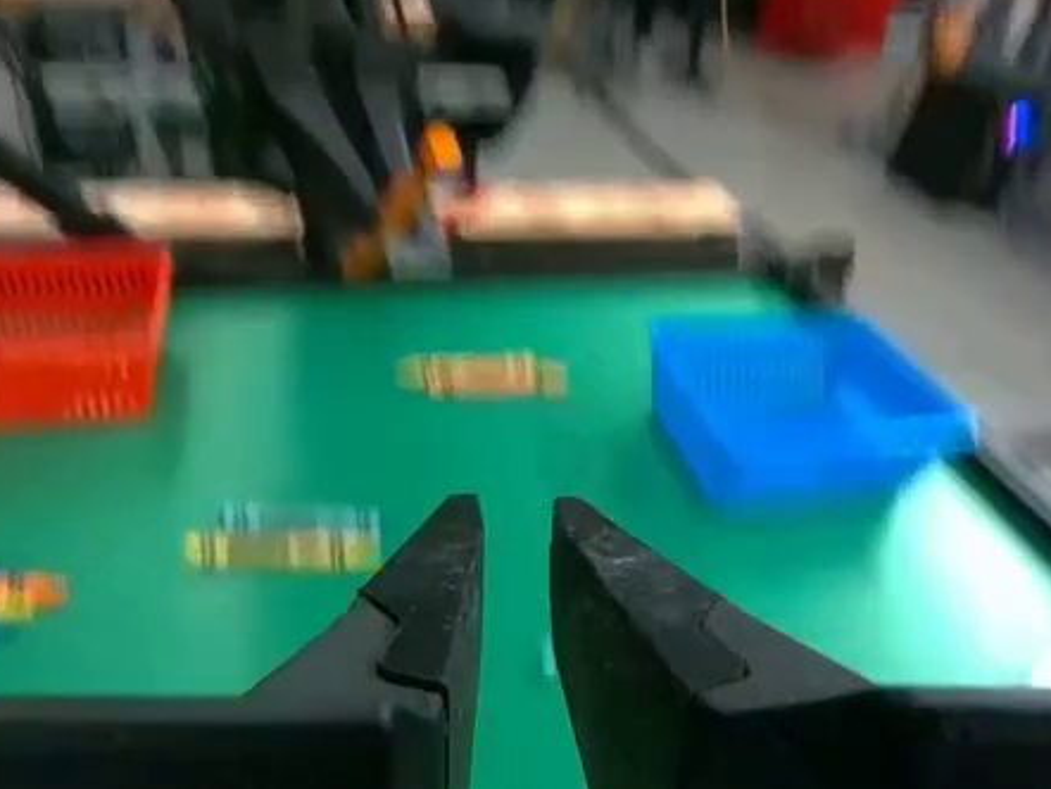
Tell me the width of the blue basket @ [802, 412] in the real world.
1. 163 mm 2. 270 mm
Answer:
1.
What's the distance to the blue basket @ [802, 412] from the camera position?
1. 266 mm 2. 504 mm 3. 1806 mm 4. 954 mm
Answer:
2.
